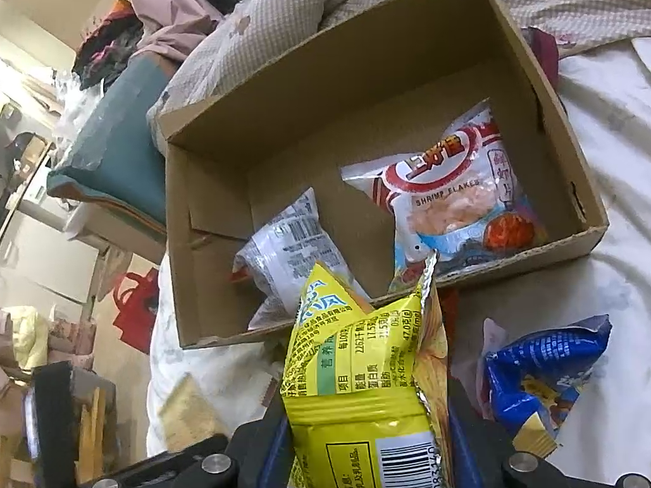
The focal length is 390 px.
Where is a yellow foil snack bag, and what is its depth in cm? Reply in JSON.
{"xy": [365, 377], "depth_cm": 9.9}
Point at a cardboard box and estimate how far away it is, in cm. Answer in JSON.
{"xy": [376, 85], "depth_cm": 28.7}
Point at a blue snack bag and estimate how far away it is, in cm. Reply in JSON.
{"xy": [534, 379], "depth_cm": 17.5}
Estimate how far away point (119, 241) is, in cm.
94.2
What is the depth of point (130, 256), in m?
2.04
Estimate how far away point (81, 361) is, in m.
1.79
